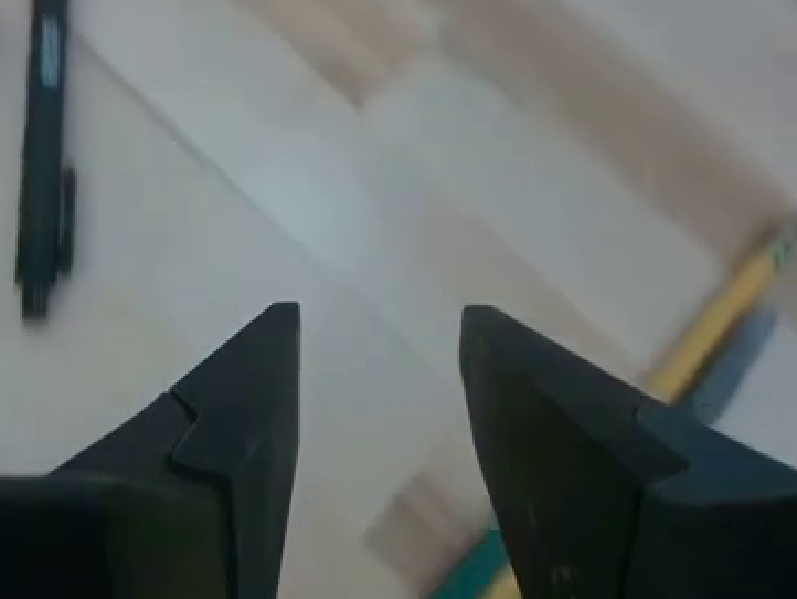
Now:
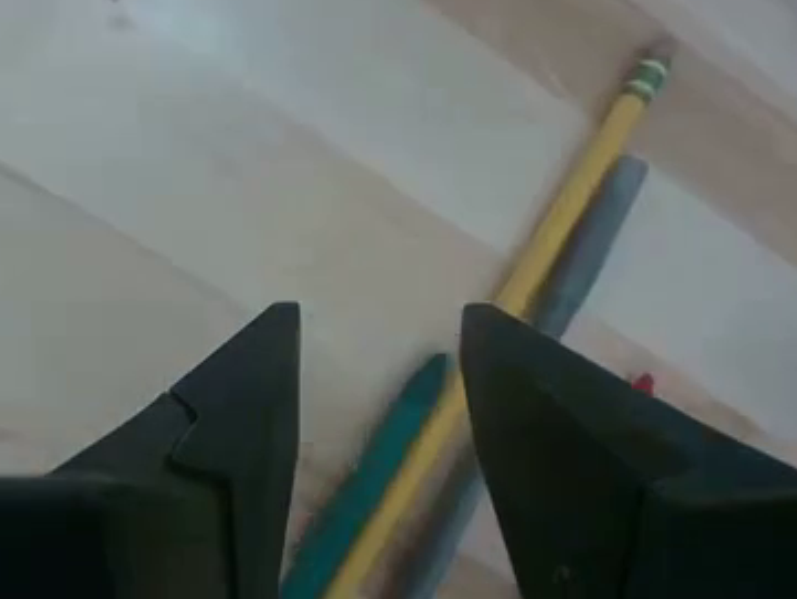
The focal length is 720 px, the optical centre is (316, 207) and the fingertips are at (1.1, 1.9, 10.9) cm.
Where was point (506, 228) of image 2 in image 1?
[647, 342]
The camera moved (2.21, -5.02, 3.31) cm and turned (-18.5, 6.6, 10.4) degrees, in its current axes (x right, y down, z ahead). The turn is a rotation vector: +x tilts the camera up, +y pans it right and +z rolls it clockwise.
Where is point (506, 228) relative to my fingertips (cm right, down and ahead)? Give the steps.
Same point in image 1: (647, 342)
Lens distortion: small
Corrected for the turn = (647, 342) rotated by (18.5, -6.6, -10.4) degrees = (550, 55)
Parallax in y = 55 - 228 = -173 px
Pixels from centre = 55 - 207 = -152 px
Depth = (focal length * move down - pixels from centre * move ahead) / parallax = (720 * (-5.02) - (-152) * 3.31) / (-173) = (-3614.4 - (-503.12)) / (-173) = -3111.28 / (-173) = 18.0 cm
Right of the camera = (x - centre x) * depth / focal length = (506 - 316) * 18.0 / 720 = 4.8 cm
Down from the camera = (y - centre y) * depth / focal length = (228 - 207) * 18.0 / 720 = 0.5 cm
Offset = (right, down, depth) - fingertips = (4.8, 0.5, 18.0) - (1.1, 1.9, 10.9) = (3.7, -1.4, 7.1) cm
Between the fingers? no
